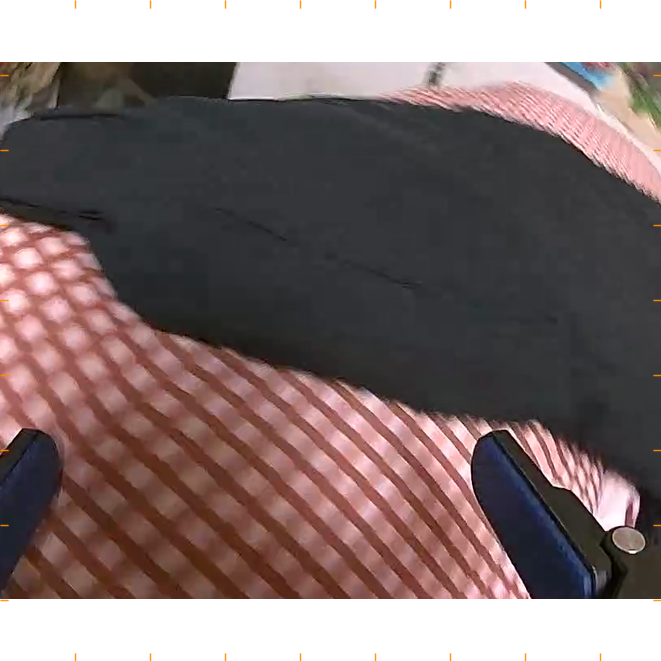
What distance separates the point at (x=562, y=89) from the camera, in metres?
It's 0.654 metres away.
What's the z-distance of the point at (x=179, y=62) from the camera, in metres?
Approximately 1.125 metres.
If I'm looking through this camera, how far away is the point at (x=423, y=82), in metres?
Depth: 0.793 metres.
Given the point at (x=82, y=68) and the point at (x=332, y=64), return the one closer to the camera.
The point at (x=332, y=64) is closest.
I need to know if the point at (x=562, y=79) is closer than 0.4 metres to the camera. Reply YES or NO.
NO.
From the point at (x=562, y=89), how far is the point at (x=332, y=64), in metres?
Around 0.455 metres, point to point.
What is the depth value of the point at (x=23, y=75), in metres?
Looks like 1.123 metres.
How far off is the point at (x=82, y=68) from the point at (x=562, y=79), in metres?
Looks like 1.445 metres.
